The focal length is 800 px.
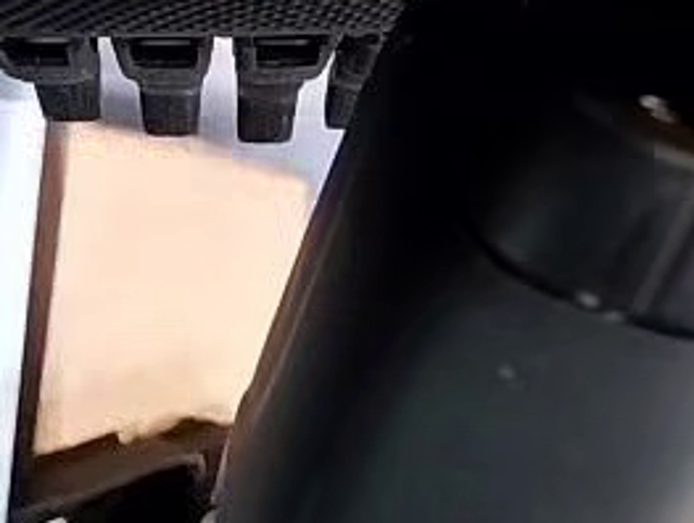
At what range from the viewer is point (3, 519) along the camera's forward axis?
27.7cm

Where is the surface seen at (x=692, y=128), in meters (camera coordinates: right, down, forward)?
(0.021, -0.008, 0.052)

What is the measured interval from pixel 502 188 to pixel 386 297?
0.012m

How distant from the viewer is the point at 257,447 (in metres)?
0.077

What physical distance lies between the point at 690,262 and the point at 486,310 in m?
0.013

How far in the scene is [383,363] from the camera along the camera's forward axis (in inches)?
2.46

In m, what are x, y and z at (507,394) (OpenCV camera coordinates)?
(0.011, 0.009, 0.062)

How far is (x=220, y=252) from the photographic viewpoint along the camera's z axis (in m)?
0.481

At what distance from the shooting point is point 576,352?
0.194ft

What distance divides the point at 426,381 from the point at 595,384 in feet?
0.038

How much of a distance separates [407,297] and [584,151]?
0.016 m

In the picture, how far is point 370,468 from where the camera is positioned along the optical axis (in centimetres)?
6.7

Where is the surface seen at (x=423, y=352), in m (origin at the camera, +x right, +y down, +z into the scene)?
(0.005, 0.007, 0.061)

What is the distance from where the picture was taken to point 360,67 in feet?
0.456

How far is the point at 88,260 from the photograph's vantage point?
0.384 metres

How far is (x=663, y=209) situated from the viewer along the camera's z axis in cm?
5.3
